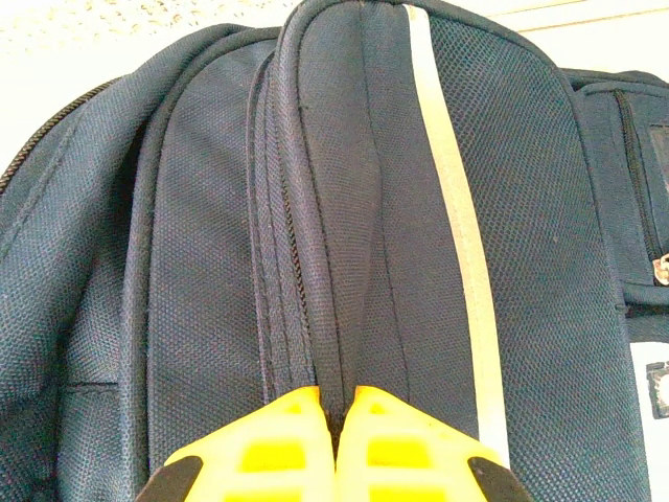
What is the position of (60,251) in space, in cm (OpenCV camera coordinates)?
(-7.7, -0.1, 11.4)

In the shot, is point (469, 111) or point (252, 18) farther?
point (252, 18)

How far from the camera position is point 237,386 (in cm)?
11.0

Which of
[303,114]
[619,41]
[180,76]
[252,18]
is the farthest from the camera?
[252,18]

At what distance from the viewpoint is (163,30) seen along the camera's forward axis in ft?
1.572

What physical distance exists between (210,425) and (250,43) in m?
0.129

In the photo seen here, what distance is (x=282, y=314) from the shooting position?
10.5 centimetres

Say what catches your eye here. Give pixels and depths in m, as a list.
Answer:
- backpack [209,272]: 0.118 m

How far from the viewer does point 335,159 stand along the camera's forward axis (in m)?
0.111

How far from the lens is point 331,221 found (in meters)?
0.104

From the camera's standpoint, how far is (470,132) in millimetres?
152

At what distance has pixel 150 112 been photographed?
0.426ft

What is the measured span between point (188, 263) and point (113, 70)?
1.863 feet

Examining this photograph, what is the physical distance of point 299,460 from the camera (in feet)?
0.208

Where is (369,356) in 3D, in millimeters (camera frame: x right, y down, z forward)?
(10, 29, 118)

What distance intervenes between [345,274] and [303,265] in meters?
0.011

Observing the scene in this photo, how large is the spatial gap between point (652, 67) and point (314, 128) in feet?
1.236

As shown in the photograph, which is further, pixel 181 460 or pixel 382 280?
pixel 382 280
